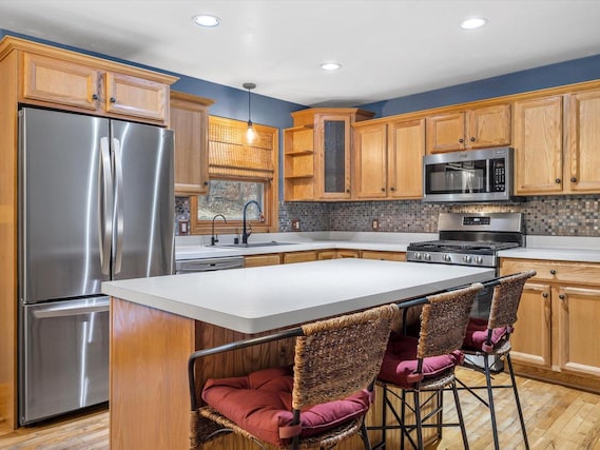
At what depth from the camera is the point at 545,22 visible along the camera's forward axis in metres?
3.00

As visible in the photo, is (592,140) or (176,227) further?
(176,227)

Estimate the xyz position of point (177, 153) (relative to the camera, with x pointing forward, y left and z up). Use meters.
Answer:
(3.74, 0.95, 0.56)

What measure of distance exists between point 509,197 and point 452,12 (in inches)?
61.8

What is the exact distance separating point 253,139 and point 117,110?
1.45 meters

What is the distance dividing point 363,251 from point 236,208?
1.31 m

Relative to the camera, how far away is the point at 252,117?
4.70m

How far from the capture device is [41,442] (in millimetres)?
2491

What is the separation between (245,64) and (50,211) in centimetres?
191

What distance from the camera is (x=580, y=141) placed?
3.39m

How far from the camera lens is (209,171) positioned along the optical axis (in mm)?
4358

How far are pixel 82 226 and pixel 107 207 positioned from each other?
0.17 m

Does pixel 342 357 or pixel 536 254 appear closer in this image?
pixel 342 357

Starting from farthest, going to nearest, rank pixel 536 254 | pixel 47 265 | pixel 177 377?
1. pixel 536 254
2. pixel 47 265
3. pixel 177 377

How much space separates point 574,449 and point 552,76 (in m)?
2.80

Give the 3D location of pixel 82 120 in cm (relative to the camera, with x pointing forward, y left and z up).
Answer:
(281, 126, 61)

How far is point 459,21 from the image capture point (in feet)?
9.82

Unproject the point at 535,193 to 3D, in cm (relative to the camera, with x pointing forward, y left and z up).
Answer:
(365, -179, 24)

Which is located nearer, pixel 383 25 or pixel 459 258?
pixel 383 25

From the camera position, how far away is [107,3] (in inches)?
108

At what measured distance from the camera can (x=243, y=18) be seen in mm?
2950

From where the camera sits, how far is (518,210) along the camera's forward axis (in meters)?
3.99

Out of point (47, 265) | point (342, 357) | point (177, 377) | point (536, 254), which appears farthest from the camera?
point (536, 254)
